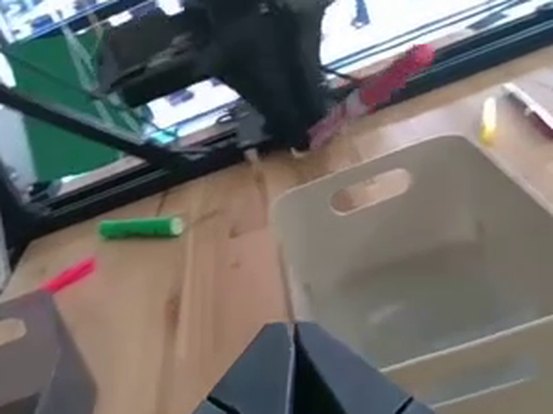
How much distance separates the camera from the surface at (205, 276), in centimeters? 51.7 centimeters.
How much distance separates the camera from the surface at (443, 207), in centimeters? 41.9 centimeters.
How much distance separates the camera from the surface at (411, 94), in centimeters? 71.1 centimeters.
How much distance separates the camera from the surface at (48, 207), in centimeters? 76.5 centimeters.
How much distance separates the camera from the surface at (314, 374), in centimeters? 8.3 centimeters.
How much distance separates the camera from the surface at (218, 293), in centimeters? 48.6 centimeters.
